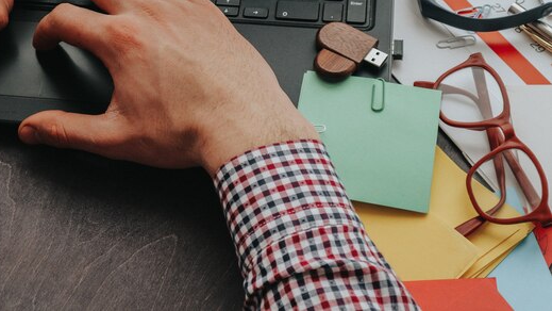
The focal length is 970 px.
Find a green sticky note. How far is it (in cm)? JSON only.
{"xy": [377, 136], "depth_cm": 63.3}
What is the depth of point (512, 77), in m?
0.678
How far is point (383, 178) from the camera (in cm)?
62.2
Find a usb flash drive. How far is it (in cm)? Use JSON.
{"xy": [346, 50], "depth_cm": 64.8}
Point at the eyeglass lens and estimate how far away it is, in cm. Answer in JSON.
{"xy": [516, 187], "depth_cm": 63.7}
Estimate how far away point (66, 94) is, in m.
0.654
